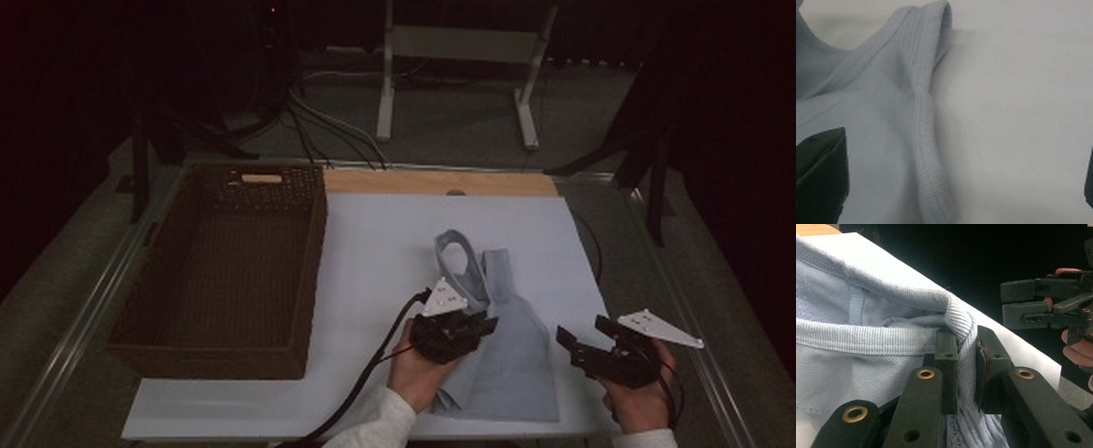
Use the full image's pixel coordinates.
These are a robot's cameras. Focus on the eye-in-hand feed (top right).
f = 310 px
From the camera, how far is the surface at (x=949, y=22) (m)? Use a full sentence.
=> From the lens, the surface at (x=949, y=22) is about 0.30m away.
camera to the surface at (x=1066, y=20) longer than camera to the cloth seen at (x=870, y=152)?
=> yes
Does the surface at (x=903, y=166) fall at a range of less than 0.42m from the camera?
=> yes
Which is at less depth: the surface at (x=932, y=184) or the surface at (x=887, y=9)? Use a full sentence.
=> Measured from the camera, the closer of the surface at (x=932, y=184) and the surface at (x=887, y=9) is the surface at (x=932, y=184).
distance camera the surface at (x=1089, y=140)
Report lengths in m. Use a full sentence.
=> The camera sees the surface at (x=1089, y=140) at a depth of 0.20m.
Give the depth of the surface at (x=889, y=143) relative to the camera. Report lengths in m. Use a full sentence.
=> Measured from the camera, the surface at (x=889, y=143) is 0.20m away.
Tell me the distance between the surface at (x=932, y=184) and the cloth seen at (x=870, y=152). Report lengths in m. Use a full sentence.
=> The cloth seen at (x=870, y=152) lies at a distance from the surface at (x=932, y=184) of about 0.05m.
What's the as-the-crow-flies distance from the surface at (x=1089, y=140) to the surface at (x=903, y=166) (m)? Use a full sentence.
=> Taking depth into account, the surface at (x=1089, y=140) and the surface at (x=903, y=166) are 0.12m apart.
